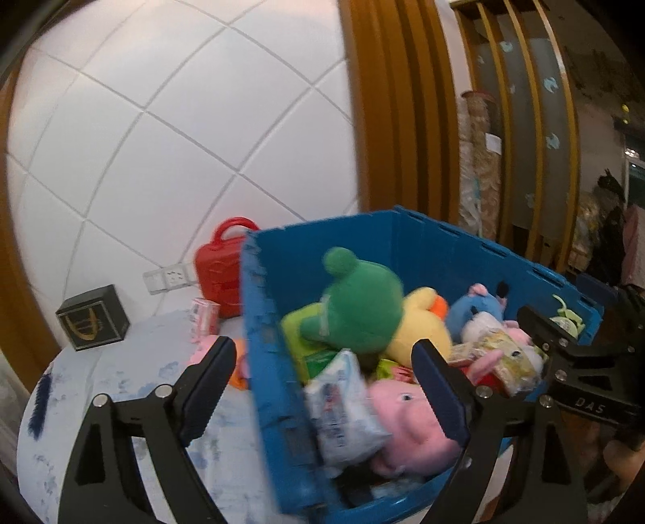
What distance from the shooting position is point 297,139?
0.776m

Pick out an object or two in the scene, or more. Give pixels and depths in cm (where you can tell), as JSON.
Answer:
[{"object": "black box", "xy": [92, 318]}, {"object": "yellow duck", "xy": [423, 322], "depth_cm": 27.2}, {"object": "small red-white packet", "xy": [205, 318], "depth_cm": 62.5}, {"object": "round table", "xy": [121, 379], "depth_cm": 48.9}, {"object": "blue plush", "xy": [475, 310]}, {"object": "blue plastic bin", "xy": [278, 362], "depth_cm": 18.3}]

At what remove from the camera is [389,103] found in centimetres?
72.3

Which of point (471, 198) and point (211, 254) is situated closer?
point (211, 254)

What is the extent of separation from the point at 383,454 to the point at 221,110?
3.003 ft

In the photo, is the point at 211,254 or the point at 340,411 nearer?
the point at 340,411

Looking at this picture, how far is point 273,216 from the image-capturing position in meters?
0.850

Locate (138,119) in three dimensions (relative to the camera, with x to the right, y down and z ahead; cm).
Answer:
(-59.6, -49.6, 52.4)

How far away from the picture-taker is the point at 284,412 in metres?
0.140

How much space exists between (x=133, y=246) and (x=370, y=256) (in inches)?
30.91

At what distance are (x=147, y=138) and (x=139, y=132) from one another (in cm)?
4.1

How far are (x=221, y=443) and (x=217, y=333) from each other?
0.370 m

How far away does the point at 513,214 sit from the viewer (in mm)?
1097

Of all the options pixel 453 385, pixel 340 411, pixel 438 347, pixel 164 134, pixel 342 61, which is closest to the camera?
pixel 453 385

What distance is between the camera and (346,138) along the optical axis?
2.760 ft

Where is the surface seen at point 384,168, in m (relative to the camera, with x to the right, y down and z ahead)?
(0.227, -0.376, 0.822)

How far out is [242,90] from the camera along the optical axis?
2.071 feet

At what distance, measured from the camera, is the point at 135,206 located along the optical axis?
0.632 m
